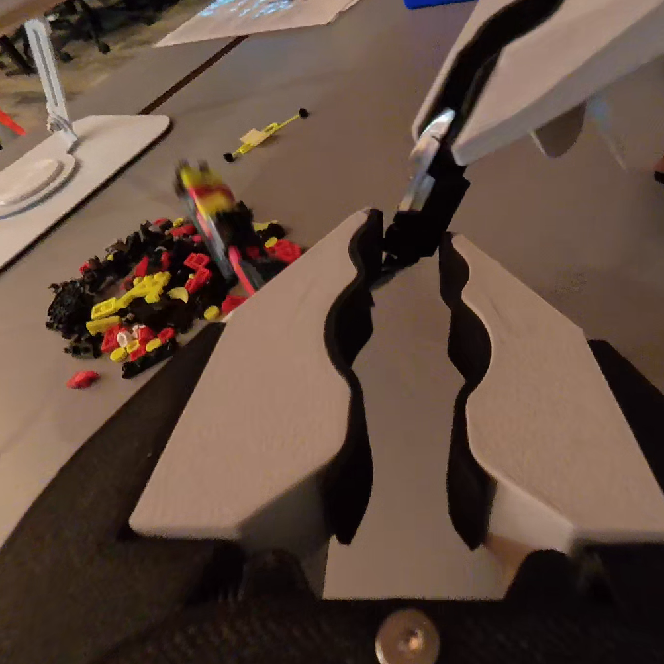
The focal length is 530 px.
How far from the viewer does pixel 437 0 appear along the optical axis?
1.489 feet

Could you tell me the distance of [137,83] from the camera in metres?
0.61

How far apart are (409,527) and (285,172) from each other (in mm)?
259

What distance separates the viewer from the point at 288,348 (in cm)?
9.4

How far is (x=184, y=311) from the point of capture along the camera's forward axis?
29.6 cm

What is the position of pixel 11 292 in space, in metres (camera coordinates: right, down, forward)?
(-0.206, -0.030, 0.396)

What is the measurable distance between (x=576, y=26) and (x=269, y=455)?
0.11m

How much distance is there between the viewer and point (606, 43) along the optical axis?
105 millimetres

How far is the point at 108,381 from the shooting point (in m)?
0.29

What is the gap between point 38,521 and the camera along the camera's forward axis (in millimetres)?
74

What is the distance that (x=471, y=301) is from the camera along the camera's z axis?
10.0 cm

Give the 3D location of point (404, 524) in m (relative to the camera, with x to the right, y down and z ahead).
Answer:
(0.027, 0.063, 0.184)

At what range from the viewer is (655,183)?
8.96 inches

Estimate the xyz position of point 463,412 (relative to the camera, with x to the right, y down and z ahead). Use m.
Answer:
(0.021, 0.012, 0.080)
